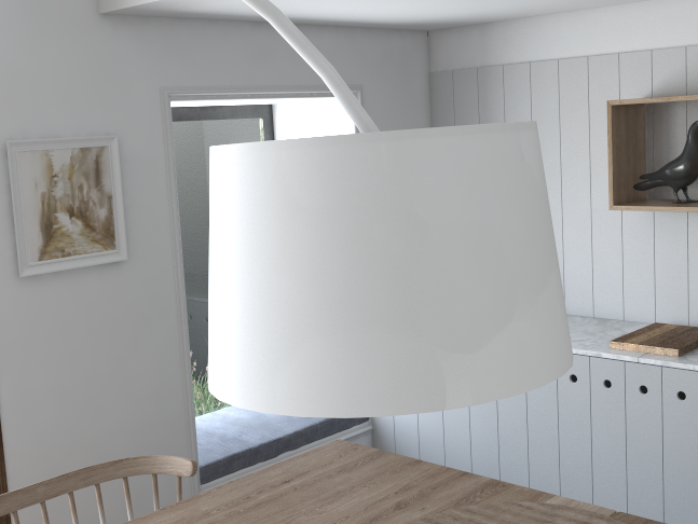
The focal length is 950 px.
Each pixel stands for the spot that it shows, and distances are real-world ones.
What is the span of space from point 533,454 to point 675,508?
2.10ft

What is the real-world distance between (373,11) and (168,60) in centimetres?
85

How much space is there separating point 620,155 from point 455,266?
3.18m

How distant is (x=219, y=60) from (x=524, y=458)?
212 centimetres

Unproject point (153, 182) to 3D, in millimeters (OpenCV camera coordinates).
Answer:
(-760, -309, 3720)

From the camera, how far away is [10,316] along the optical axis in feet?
10.9

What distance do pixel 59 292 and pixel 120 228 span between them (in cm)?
33

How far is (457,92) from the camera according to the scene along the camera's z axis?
4761 millimetres

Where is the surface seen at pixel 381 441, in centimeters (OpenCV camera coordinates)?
(16, 88, 468)

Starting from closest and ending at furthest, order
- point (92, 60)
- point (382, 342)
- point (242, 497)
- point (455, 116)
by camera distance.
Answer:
point (382, 342), point (242, 497), point (92, 60), point (455, 116)

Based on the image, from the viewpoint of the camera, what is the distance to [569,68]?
431 centimetres

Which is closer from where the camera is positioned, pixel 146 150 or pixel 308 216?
pixel 308 216

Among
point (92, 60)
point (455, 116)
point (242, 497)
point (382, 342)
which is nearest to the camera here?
point (382, 342)

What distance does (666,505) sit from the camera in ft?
12.0

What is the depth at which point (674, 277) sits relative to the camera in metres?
4.10

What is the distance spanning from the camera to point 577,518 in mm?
2194

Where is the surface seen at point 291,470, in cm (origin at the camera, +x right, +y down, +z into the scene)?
(-16, 58, 267)

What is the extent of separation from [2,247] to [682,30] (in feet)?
9.20

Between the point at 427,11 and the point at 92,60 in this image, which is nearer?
the point at 92,60

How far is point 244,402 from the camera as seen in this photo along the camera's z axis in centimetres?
104

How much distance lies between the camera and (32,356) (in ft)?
11.2

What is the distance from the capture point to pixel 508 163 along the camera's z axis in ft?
3.35

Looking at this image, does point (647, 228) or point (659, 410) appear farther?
point (647, 228)
